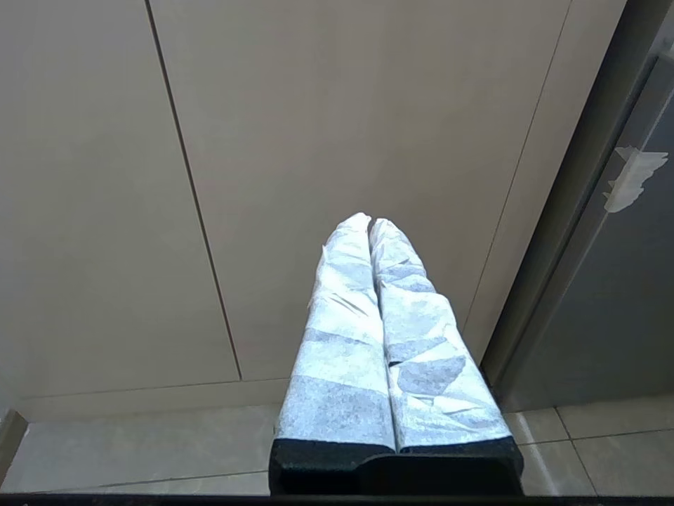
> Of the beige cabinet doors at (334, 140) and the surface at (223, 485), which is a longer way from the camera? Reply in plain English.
Farther: the surface at (223, 485)
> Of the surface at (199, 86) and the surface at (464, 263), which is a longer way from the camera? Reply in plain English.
Farther: the surface at (464, 263)
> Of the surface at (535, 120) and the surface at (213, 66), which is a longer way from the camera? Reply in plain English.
Farther: the surface at (535, 120)
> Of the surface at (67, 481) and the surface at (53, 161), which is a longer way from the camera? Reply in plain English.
Farther: the surface at (67, 481)
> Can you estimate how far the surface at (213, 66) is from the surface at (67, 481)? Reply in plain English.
94.2cm
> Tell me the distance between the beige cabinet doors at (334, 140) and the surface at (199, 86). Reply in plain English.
Estimated: 17.7cm.
